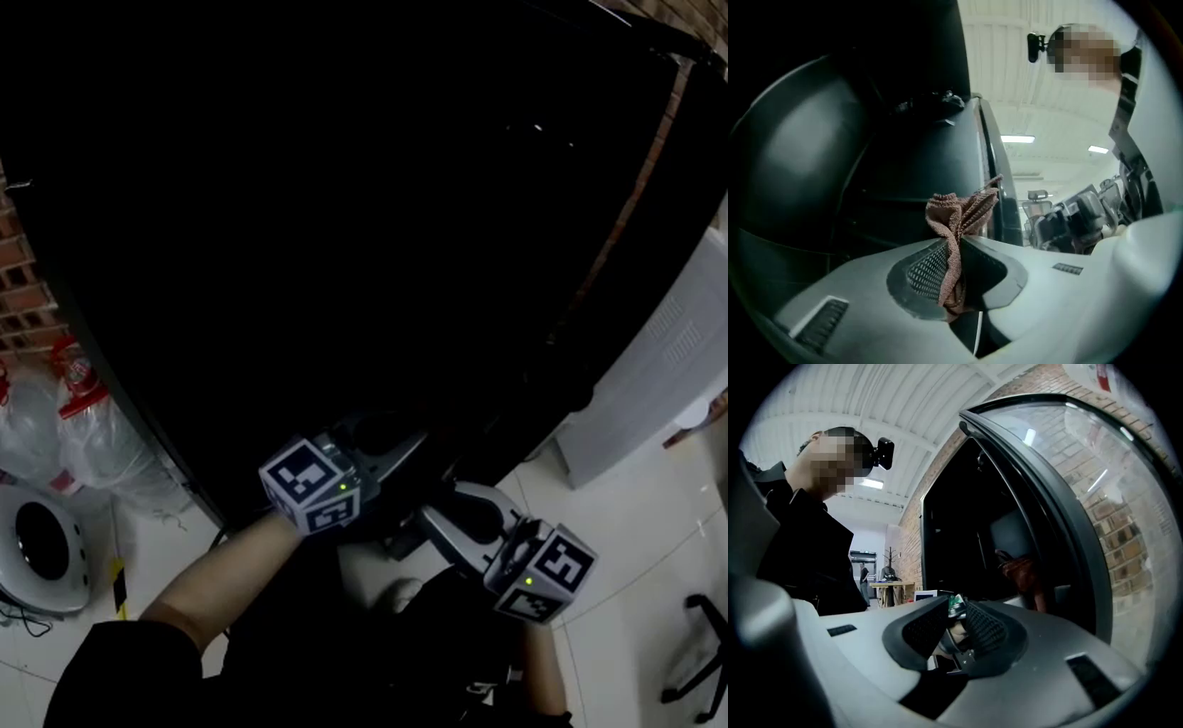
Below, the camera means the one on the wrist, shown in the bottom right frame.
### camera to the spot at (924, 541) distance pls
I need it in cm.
37.1

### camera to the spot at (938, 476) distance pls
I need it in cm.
34.4

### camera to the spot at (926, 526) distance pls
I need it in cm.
39.7

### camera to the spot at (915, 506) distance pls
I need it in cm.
172.0

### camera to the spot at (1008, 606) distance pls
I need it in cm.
7.7

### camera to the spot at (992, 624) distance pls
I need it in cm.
6.4

